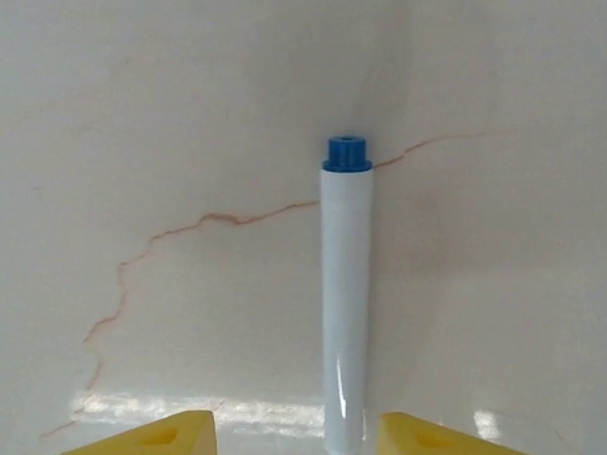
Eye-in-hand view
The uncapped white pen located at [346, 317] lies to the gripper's right.
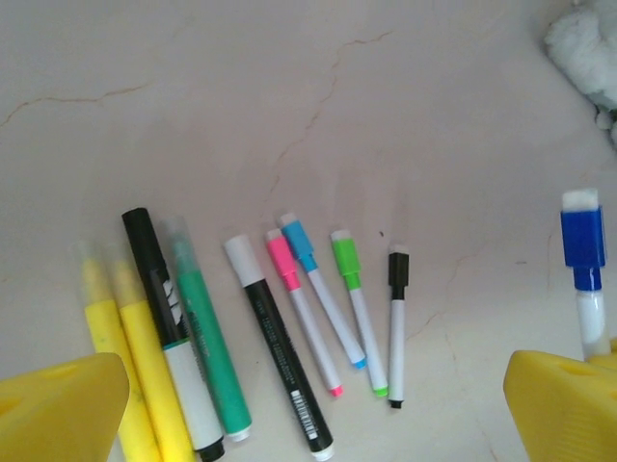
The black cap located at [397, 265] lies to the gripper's right.
